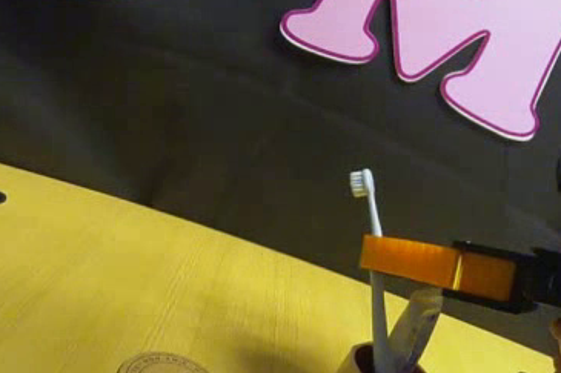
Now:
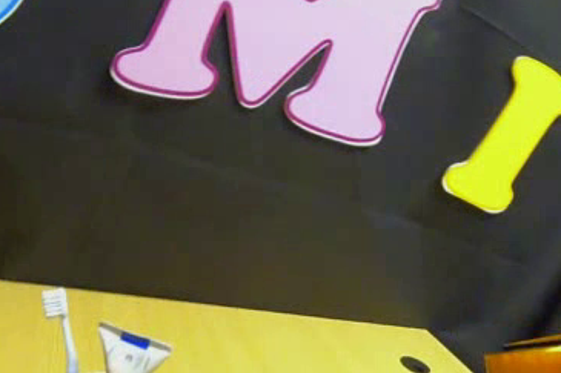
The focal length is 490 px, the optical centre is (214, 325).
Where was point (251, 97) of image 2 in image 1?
[409, 72]
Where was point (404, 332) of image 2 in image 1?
[526, 351]
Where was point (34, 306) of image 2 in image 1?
[174, 235]
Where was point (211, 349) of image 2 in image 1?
[332, 315]
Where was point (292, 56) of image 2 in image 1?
[451, 39]
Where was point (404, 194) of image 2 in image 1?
[549, 197]
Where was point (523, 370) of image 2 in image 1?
moved
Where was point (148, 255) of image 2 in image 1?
[292, 210]
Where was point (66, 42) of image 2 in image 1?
out of view
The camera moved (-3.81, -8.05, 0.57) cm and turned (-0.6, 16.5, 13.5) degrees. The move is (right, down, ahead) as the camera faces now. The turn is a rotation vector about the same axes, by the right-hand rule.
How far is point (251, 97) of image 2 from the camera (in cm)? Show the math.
Match in image 1: (409, 72)
Lens distortion: too large to triangulate
Depth ≈ 50.9 cm
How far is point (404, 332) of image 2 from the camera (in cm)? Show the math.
Match in image 1: (526, 351)
Lens distortion: too large to triangulate
Depth ≈ 84.1 cm
